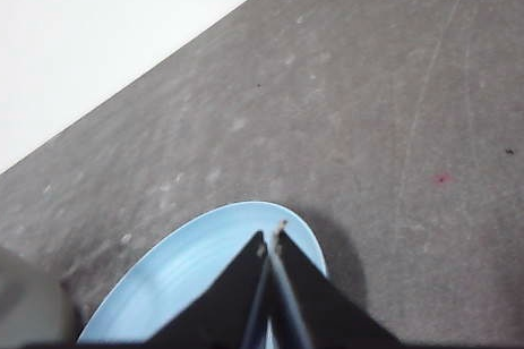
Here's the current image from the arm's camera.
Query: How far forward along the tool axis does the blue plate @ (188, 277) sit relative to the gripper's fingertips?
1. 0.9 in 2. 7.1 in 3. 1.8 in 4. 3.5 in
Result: 2.
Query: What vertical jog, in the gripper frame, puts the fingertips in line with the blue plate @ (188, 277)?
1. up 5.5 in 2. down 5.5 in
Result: 2.
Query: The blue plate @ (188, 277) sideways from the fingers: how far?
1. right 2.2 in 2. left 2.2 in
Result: 2.
